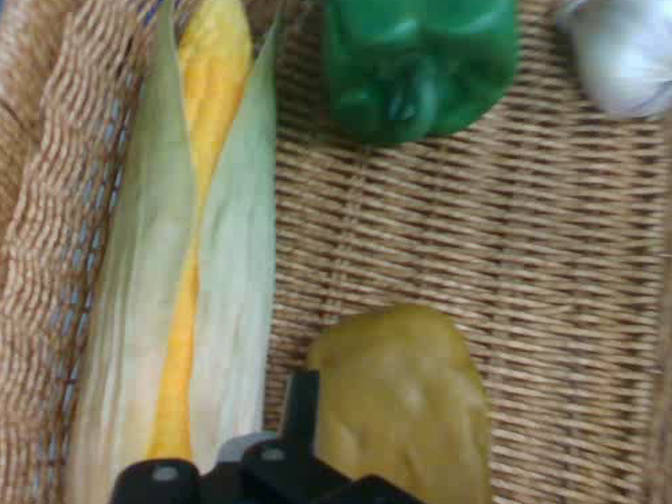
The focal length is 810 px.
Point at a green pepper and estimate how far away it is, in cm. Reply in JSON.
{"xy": [419, 26], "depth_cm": 23.0}
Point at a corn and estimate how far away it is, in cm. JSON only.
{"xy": [194, 276], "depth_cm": 23.2}
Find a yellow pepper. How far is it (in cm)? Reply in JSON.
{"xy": [401, 403], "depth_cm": 23.0}
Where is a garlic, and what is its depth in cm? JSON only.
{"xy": [643, 41], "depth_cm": 27.2}
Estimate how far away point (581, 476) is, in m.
0.269
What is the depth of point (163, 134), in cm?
23.8
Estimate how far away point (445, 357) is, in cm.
23.5
